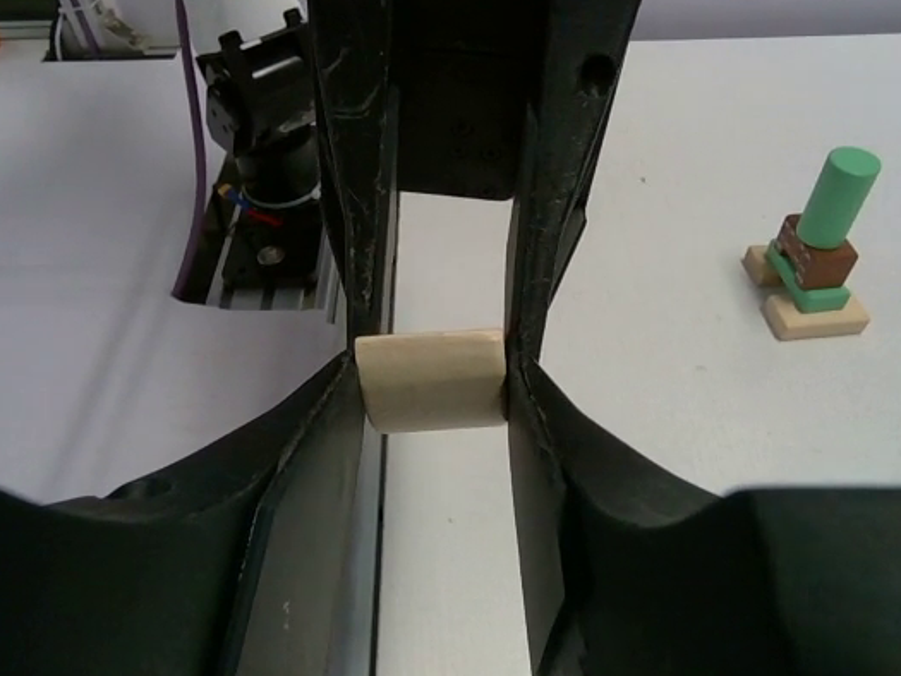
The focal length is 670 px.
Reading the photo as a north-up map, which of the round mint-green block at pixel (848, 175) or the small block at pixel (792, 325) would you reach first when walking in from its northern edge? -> The round mint-green block.
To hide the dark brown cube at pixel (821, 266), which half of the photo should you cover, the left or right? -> Right.
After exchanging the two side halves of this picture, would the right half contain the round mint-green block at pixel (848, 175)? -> No.
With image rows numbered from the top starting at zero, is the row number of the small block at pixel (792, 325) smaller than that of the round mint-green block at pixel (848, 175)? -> No.
